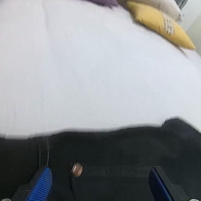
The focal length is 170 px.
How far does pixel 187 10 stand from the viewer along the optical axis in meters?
2.187

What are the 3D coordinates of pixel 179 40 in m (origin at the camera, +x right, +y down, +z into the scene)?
(0.452, -0.365, 0.876)

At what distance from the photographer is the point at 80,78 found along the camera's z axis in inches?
10.95

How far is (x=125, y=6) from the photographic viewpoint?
3.675ft

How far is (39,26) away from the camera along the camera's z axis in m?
0.348

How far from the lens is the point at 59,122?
19.9 cm

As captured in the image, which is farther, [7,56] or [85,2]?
[85,2]

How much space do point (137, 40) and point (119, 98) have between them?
1.274 feet

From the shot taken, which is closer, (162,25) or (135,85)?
(135,85)

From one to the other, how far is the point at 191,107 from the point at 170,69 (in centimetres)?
17.7

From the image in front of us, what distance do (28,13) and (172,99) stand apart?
1.428 ft

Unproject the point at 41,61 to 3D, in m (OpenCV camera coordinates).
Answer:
(-0.095, -0.066, 0.264)

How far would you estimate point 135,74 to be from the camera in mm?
381

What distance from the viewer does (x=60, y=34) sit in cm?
36.0

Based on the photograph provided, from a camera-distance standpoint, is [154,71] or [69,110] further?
[154,71]

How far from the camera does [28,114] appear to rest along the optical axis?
186 mm

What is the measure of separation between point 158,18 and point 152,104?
2.433 feet

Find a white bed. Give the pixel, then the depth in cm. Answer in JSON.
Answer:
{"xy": [77, 71], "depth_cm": 28.6}
